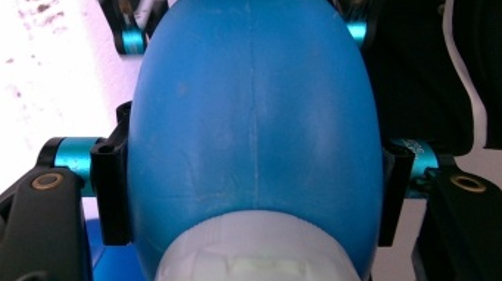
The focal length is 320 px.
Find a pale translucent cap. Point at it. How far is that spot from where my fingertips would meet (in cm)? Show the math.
Where the fingertips would meet: at (236, 136), depth ≈ 11.4 cm
Pale translucent cap: at (253, 250), depth ≈ 5.4 cm
Ahead = object depth - fingertip depth = 5.4 - 11.4 = -6.0 cm
Right of the fingertips ≈ -0.2 cm
Down from the fingertips ≈ 1.6 cm
Total distance = sqrt(ahead^2 + right^2 + down^2) = sqrt((-6.0)^2 + (-0.2)^2 + 1.6^2) = 6.2 cm
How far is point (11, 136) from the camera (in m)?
0.318
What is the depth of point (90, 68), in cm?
28.9
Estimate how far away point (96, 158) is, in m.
0.080
